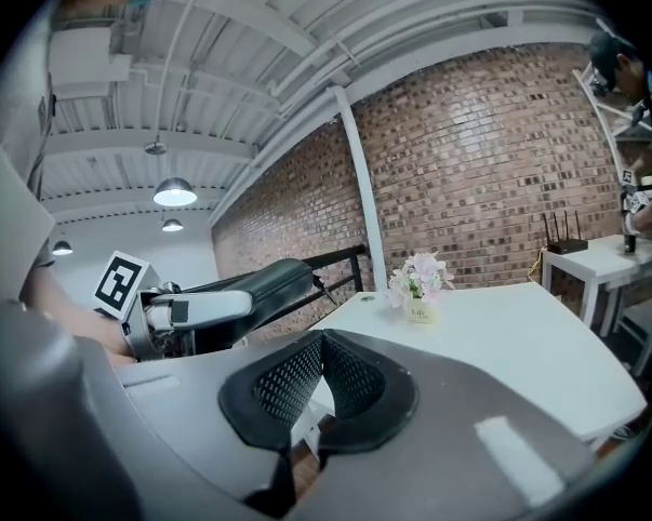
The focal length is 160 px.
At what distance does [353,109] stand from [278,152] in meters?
1.167

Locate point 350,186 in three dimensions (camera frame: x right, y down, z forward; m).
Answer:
(0.231, -0.679, 1.404)

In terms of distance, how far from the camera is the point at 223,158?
1.982 meters

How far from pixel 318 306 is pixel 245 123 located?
2687 mm

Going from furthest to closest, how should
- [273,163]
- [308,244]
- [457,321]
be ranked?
[273,163] > [308,244] > [457,321]

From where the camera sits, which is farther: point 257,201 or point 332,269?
point 257,201

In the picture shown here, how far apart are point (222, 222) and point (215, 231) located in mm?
808

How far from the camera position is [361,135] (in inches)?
48.07

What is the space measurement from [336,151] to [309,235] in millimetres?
934

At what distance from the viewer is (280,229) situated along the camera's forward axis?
7.170ft

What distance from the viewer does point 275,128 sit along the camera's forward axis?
6.394 feet

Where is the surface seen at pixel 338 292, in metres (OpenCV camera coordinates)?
(0.138, 0.340, 1.721)

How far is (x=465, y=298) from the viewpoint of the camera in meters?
0.466

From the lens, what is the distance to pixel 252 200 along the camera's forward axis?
2.581 meters

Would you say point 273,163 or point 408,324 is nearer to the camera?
point 408,324

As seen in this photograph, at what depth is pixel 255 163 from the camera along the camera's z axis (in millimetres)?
2104

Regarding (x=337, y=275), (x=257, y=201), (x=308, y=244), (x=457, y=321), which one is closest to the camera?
(x=457, y=321)

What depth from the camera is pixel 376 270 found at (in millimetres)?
1251

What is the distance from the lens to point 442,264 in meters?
0.404

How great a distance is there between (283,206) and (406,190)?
1.512 meters

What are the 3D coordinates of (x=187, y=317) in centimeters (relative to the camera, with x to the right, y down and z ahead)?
(-12.5, 5.4, 11.8)

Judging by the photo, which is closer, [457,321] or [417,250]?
[457,321]

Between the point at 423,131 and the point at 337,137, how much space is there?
2.651 ft
